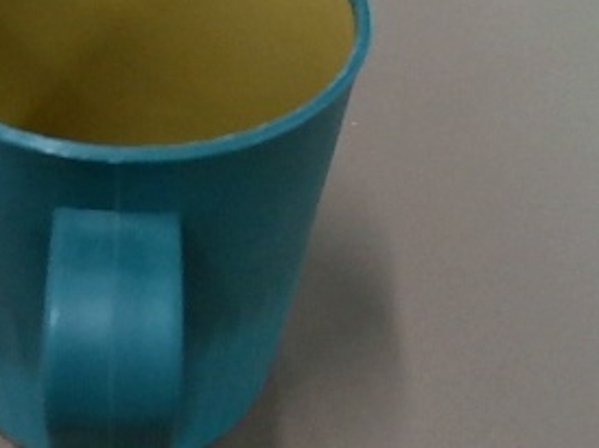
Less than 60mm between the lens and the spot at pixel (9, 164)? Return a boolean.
false

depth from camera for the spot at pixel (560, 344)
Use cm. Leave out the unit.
22.0

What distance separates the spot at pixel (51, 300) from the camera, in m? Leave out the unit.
0.104

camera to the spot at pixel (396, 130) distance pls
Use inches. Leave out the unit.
10.6

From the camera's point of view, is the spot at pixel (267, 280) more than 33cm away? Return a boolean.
false

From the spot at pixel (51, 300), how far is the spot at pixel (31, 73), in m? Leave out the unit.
0.083

